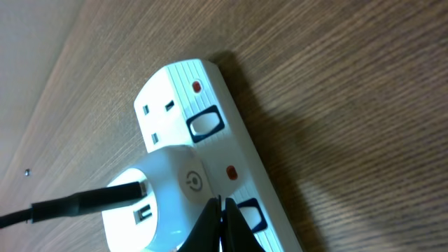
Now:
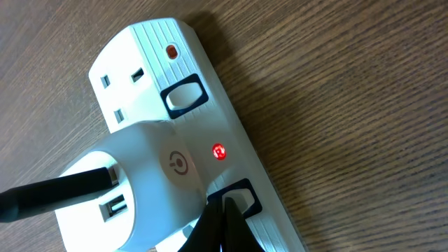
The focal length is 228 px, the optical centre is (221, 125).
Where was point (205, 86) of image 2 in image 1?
[222, 115]
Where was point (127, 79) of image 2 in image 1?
[161, 108]
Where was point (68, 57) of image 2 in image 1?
[121, 87]
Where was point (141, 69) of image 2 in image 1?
[172, 101]
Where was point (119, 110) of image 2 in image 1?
[155, 133]
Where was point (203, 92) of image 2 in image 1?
[220, 121]
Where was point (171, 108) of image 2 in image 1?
[194, 134]
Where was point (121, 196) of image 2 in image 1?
[148, 205]
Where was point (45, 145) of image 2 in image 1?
[101, 160]
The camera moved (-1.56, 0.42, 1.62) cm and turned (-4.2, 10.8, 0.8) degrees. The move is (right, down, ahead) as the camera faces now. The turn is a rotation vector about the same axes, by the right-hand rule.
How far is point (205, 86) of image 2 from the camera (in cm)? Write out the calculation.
Match in image 1: (222, 115)
Lens distortion: small
With the camera's turn undone = (222, 115) rotated by (4.2, -10.8, -0.8) degrees = (178, 98)
Parallax in x = 178 - 205 = -27 px
Pixels from centre = 178 - 221 = -43 px
Depth = (focal length × move right - pixels from centre × move ahead) / parallax = (228 × (-1.56) - (-43) × 1.62) / (-27) = (-355.68 - (-69.66)) / (-27) = -286.02 / (-27) = 10.6 cm
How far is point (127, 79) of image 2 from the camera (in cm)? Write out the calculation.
Match in image 1: (161, 108)
Lens distortion: small
With the camera's turn undone = (161, 108) rotated by (4.2, -10.8, -0.8) degrees = (111, 90)
Parallax in x = 111 - 127 = -16 px
Pixels from centre = 111 - 221 = -110 px
Depth = (focal length × move right - pixels from centre × move ahead) / parallax = (228 × (-1.56) - (-110) × 1.62) / (-16) = (-355.68 - (-178.2)) / (-16) = -177.48 / (-16) = 11.1 cm
